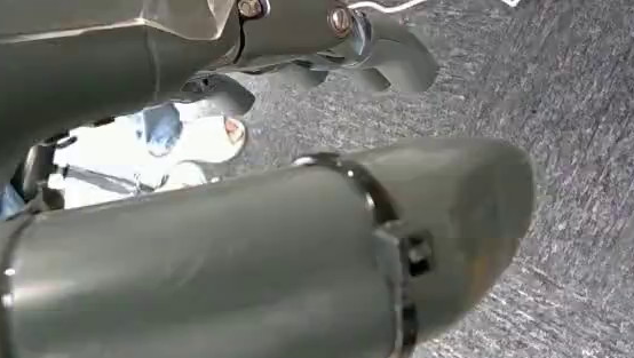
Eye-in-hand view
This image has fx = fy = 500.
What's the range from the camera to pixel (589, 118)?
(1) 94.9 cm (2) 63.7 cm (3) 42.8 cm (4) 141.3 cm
2
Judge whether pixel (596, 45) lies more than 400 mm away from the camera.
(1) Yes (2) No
1
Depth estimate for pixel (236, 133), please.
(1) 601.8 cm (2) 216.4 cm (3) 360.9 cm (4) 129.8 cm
4
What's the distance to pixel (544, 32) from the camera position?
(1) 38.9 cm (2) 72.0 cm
2
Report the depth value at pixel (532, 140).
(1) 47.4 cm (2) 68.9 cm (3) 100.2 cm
2
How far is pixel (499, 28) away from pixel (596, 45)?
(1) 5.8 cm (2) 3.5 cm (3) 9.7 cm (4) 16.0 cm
4
